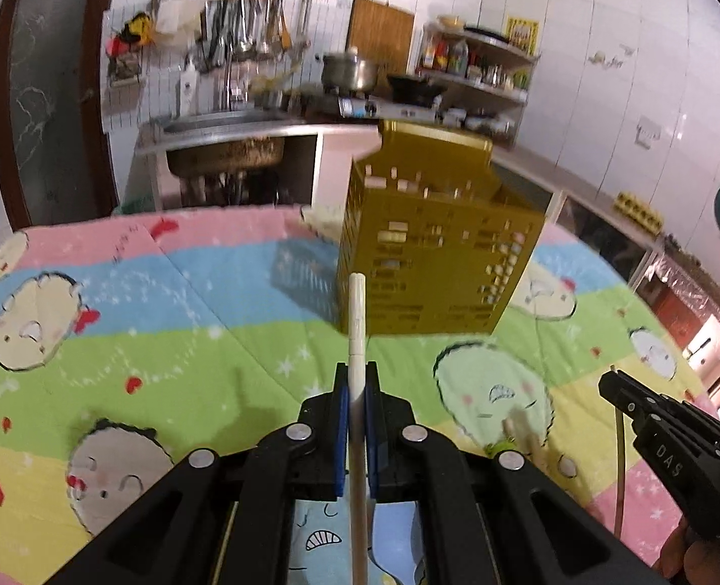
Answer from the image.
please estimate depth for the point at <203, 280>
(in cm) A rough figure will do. 27 centimetres
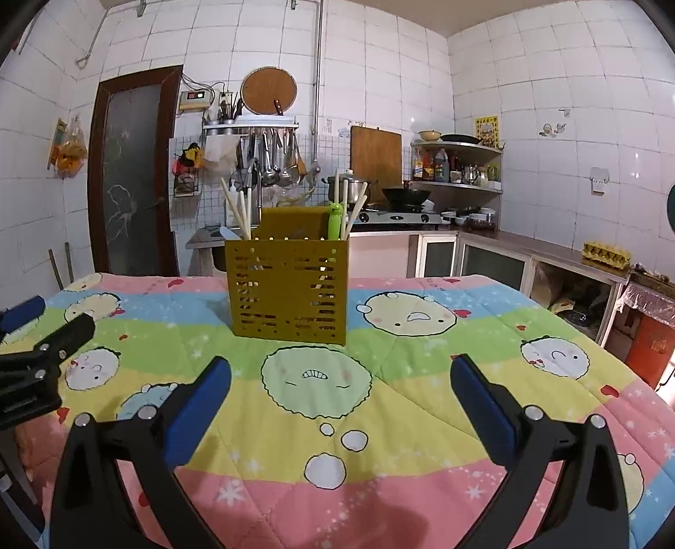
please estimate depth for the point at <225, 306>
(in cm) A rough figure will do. 41 centimetres
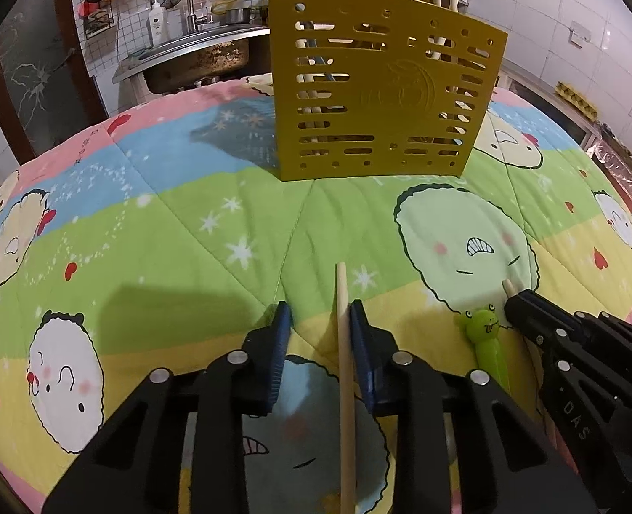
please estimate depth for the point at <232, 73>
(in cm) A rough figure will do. 83 centimetres
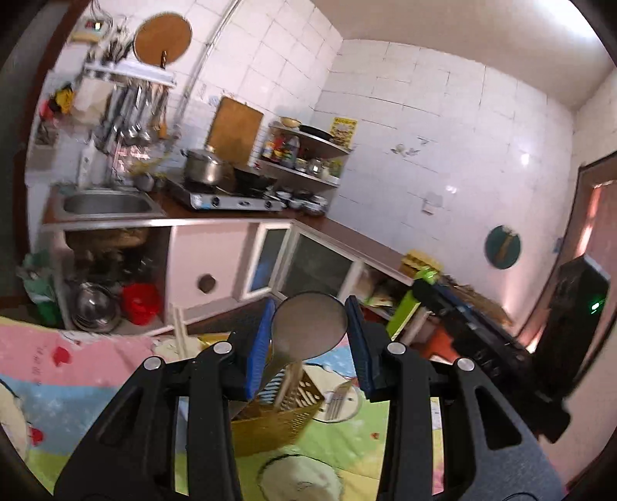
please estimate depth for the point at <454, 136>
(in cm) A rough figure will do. 153 centimetres
